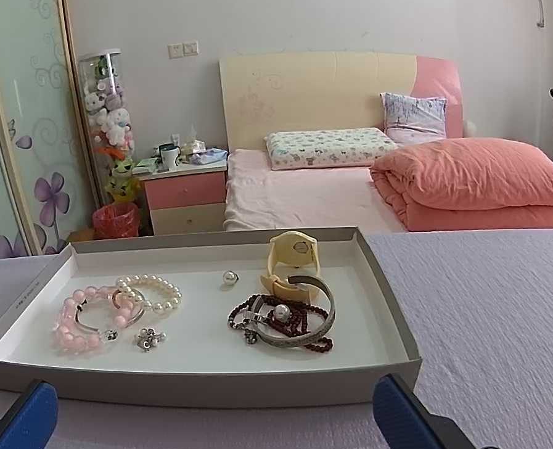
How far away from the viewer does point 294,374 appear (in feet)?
0.667

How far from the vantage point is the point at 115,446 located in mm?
186

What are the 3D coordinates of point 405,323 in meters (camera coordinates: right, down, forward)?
(0.089, 0.064, 0.243)

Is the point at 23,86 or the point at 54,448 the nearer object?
the point at 54,448

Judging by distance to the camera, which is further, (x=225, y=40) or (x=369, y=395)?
(x=225, y=40)

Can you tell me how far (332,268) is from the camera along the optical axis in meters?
0.377

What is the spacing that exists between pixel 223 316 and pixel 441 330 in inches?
7.24

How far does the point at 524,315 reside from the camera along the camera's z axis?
0.949ft

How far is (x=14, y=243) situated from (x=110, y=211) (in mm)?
697

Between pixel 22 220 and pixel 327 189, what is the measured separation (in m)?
1.312

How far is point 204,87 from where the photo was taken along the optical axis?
2.089 m

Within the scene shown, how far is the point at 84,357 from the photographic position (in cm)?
26.0

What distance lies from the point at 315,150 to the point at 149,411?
5.474 ft

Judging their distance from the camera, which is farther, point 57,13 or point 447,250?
point 57,13

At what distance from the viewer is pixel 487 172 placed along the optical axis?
107.5 cm

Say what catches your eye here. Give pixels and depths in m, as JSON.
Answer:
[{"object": "pink nightstand", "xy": [183, 194], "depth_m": 1.955}, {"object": "cream-and-pink headboard", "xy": [315, 86], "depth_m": 2.076}, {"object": "bed", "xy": [303, 191], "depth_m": 1.528}, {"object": "tray", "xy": [198, 385], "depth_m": 0.206}, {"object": "lavender tablecloth", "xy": [525, 363], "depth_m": 0.236}]

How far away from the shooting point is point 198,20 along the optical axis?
1941 millimetres

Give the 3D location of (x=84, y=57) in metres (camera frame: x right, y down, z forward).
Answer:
(-1.048, -1.001, 1.833)
